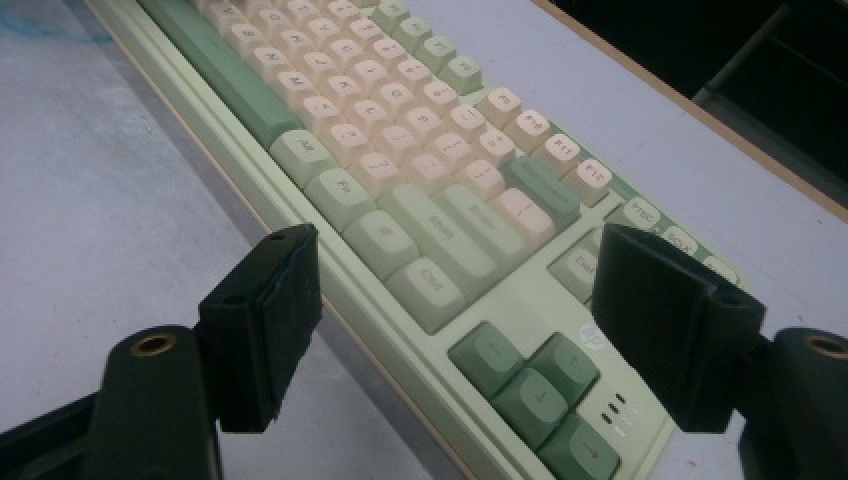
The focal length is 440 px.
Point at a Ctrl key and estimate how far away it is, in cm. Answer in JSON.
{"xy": [429, 295], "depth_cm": 13.8}
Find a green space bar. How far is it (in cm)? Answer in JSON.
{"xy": [235, 81], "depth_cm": 17.4}
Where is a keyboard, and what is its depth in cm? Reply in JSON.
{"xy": [355, 125], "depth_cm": 18.5}
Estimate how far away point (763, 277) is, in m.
0.26
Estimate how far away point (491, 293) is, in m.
0.15
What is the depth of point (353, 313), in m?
0.14
